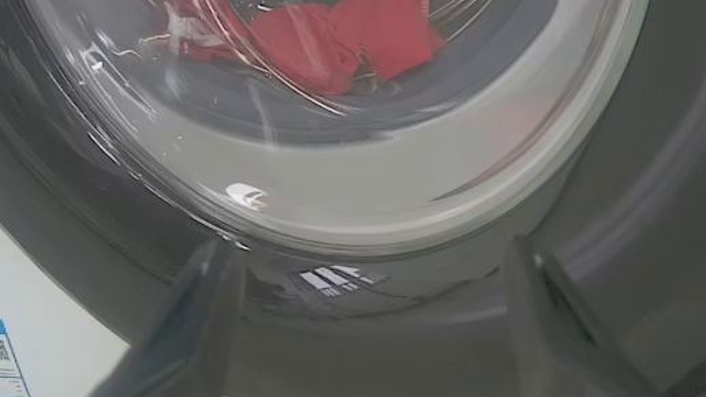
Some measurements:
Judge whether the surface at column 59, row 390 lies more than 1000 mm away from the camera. nope
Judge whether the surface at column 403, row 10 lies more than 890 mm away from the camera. nope
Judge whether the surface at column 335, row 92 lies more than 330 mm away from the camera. yep
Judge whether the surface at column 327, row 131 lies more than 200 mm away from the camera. yep
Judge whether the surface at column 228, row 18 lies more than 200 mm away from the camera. yep
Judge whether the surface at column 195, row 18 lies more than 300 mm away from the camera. yep
